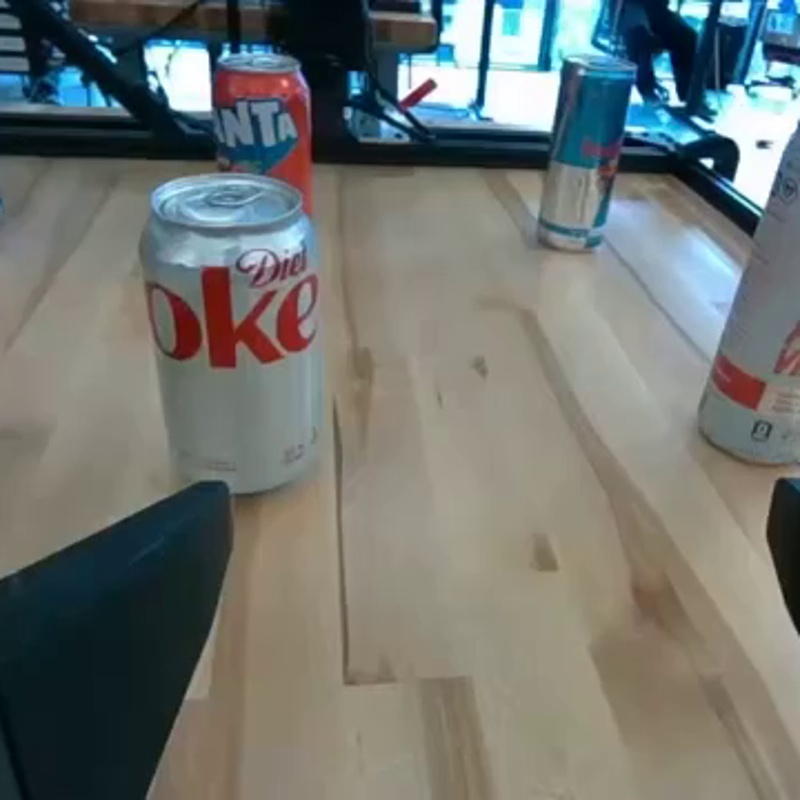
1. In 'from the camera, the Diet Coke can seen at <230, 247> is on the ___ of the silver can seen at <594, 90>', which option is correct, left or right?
Left.
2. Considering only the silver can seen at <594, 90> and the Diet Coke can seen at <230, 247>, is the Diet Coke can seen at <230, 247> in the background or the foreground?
The foreground.
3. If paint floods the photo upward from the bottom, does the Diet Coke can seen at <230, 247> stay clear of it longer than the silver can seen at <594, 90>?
No.
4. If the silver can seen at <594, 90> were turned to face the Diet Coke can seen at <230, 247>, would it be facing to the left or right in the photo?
Left.
